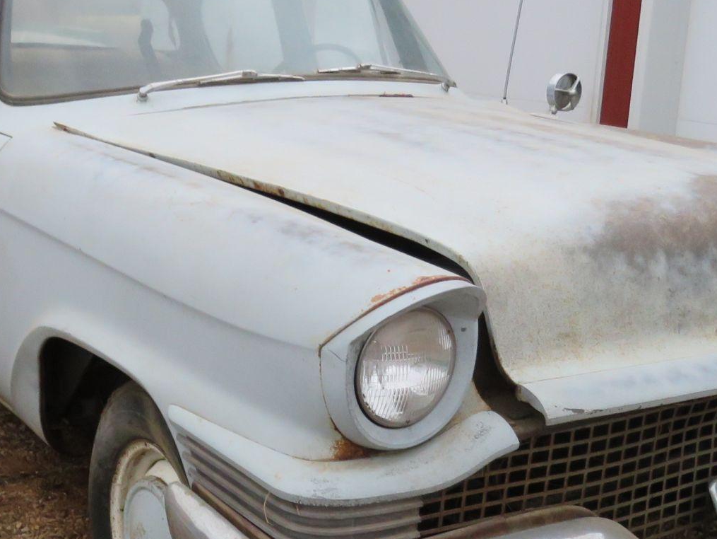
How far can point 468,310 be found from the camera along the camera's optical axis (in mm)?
1723

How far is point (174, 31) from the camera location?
9.97 feet

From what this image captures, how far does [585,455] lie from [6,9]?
6.47ft

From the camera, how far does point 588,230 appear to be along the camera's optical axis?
1991mm

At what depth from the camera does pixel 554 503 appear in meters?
1.97

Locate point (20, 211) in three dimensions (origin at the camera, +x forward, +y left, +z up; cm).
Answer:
(248, 78, 13)

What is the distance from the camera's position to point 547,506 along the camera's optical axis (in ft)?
6.36

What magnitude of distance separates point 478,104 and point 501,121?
37cm

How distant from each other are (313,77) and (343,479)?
1.73m

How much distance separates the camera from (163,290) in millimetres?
1960

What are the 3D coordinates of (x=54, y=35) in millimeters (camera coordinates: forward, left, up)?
(2933, 830, 633)

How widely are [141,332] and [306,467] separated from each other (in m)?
0.52

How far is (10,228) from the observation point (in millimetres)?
2529

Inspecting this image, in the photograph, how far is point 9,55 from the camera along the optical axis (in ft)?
9.53

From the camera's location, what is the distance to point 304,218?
6.19ft

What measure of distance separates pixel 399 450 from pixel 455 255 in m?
0.34

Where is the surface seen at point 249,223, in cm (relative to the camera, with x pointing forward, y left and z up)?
(188, 19, 8)
